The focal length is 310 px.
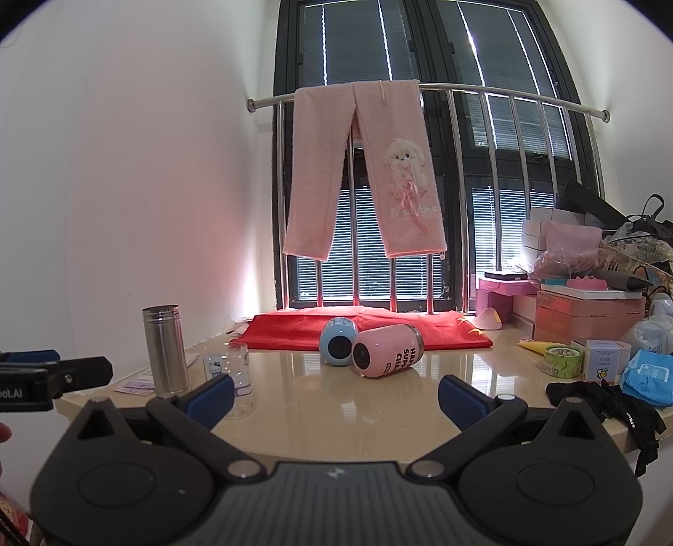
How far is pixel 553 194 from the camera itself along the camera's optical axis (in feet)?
3.089

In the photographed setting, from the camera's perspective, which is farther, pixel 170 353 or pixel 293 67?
pixel 293 67

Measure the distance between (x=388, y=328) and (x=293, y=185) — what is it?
27.42 inches

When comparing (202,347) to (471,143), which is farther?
(471,143)

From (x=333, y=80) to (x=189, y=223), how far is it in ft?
3.047

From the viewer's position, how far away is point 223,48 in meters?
0.779

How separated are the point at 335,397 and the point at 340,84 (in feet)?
3.549

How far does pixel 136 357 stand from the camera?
553mm

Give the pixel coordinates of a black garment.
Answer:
(610, 403)

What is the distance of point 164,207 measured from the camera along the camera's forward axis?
0.645 metres

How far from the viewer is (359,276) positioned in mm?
1134

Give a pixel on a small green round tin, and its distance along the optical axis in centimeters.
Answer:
(562, 359), 42.8 centimeters

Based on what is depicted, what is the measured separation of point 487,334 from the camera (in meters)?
0.774

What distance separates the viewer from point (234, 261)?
1022mm

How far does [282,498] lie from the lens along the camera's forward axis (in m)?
0.046

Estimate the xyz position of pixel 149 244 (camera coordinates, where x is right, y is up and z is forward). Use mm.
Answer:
(-427, 131, 602)

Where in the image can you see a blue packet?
(648, 372)

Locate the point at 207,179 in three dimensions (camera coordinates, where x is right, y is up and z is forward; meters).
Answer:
(-0.395, 0.372, 0.830)

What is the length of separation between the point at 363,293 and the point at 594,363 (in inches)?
33.58
